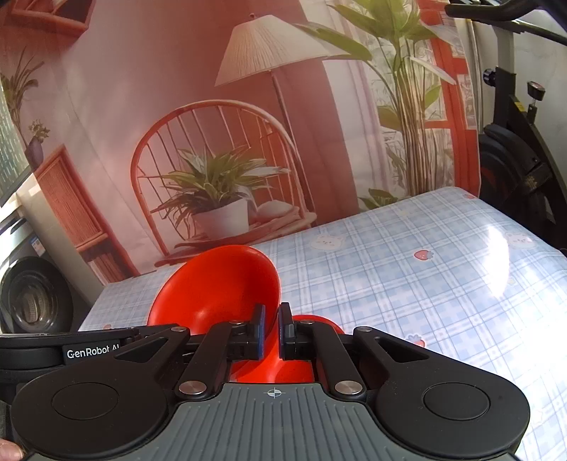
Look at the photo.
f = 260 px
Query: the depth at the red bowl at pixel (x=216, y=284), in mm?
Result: 208 mm
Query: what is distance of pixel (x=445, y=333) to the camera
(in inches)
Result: 10 in
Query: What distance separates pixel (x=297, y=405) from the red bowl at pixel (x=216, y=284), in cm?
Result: 16 cm
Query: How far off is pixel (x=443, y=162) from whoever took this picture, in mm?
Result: 544 mm
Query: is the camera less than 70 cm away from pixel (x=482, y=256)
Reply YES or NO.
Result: YES
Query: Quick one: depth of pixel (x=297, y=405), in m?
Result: 0.05 m
